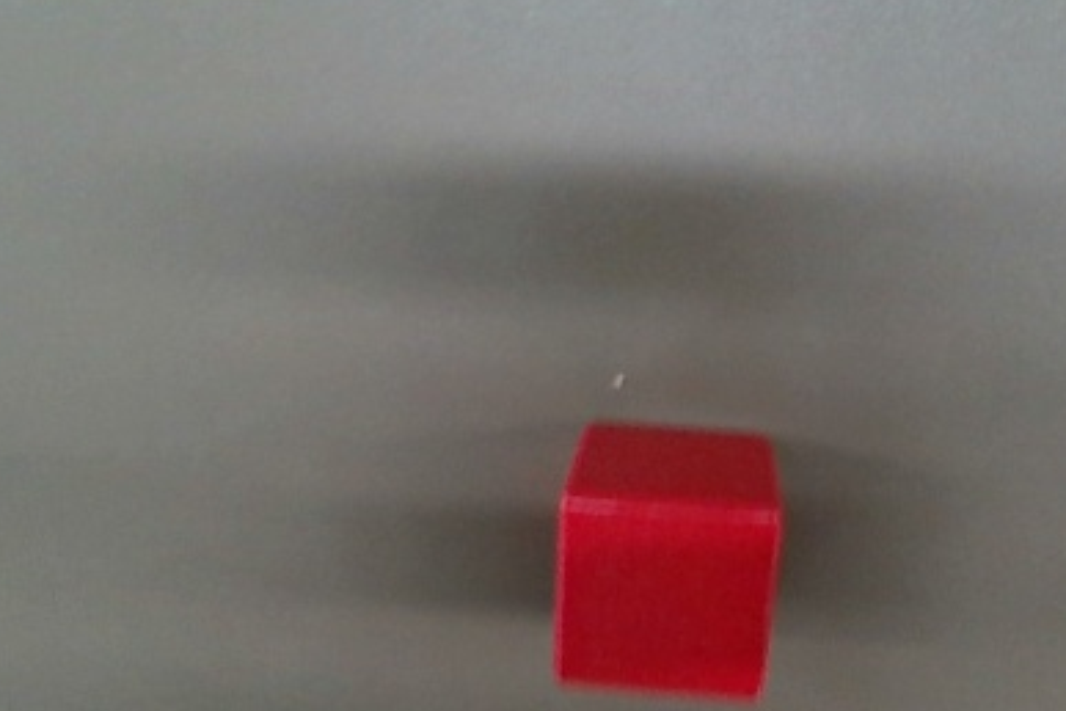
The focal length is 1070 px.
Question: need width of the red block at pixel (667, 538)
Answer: 4.9 centimeters

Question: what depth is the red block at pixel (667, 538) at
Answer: 23.8 centimeters

